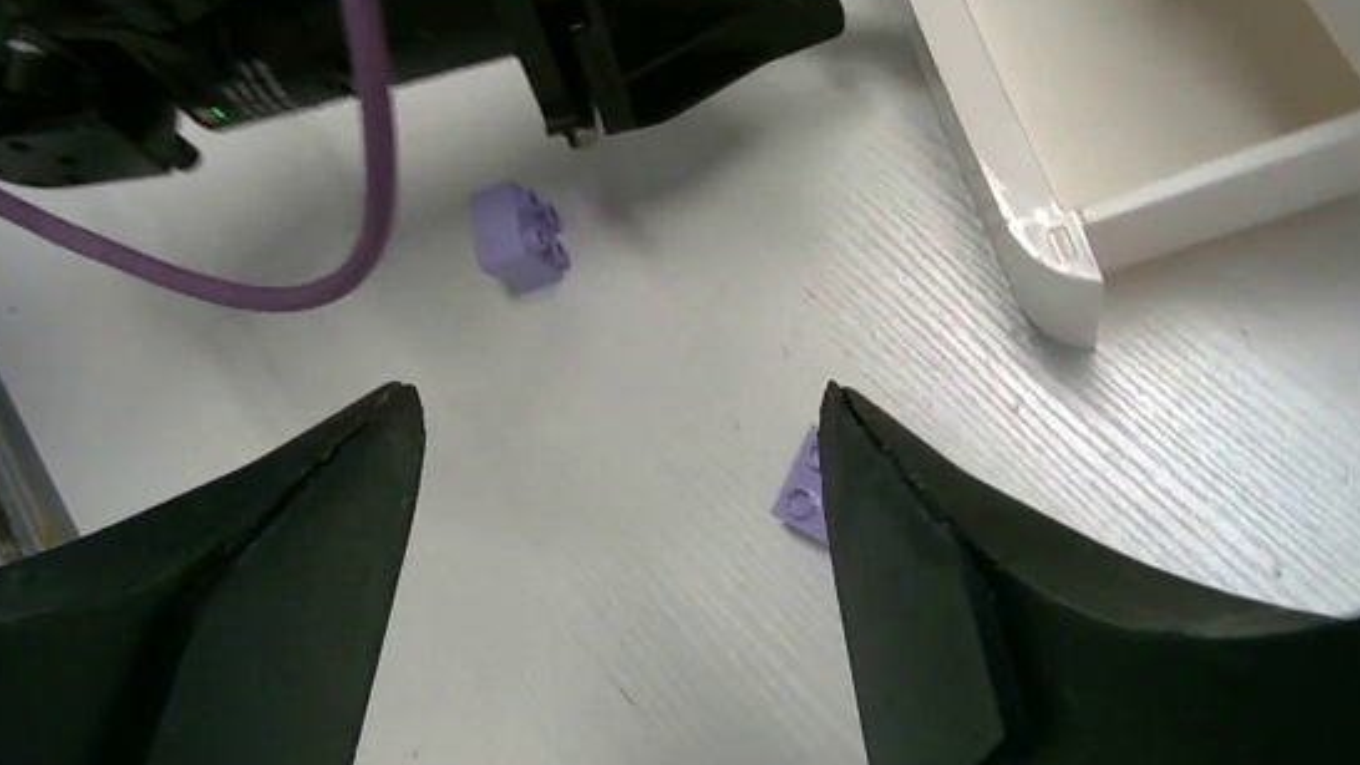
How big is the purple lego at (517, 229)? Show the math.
Actual span ≈ 4.2 cm
Endpoints: (507, 182), (530, 289)
Span in pixels = √((530 - 507)² + (289 - 182)²) = 109 px
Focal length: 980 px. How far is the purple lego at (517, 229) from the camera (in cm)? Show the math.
Distance = focal length · actual span / span in pixels = 980 · 4.2 / 109 = 37.8 cm
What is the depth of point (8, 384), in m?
0.487
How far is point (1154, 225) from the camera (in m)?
0.253
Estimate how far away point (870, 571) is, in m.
0.117
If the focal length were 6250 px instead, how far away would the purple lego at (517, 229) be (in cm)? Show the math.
Distance = focal length · actual span / span in pixels = 6250 · 4.2 / 109 = 240.8 cm
